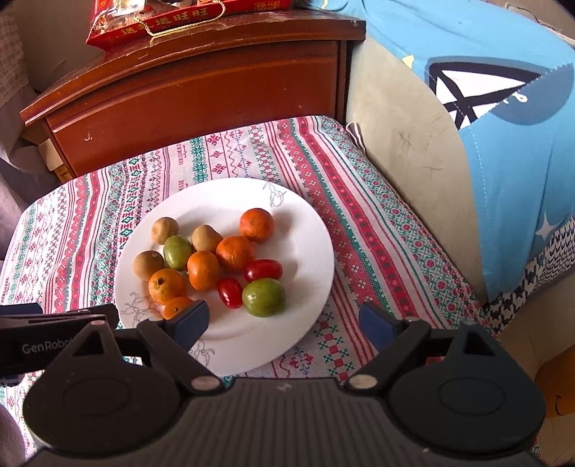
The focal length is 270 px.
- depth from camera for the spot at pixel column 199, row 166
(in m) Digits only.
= 0.323
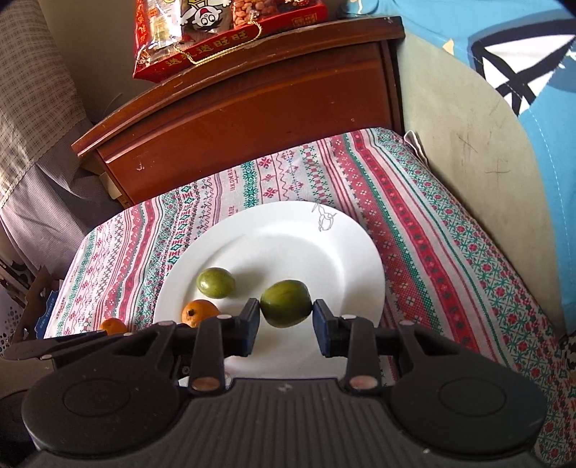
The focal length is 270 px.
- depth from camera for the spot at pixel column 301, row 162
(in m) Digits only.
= 0.332
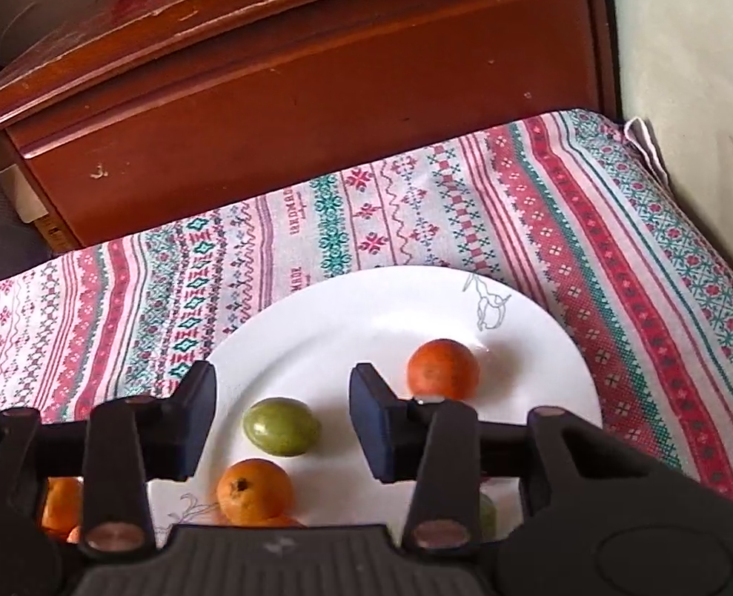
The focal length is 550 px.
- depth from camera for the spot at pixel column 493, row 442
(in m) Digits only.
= 0.094
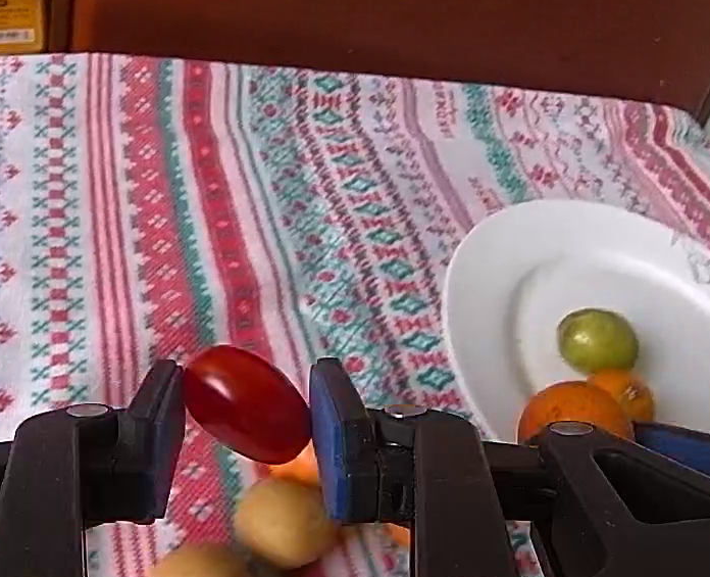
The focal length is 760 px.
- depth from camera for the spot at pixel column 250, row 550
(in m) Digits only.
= 0.217
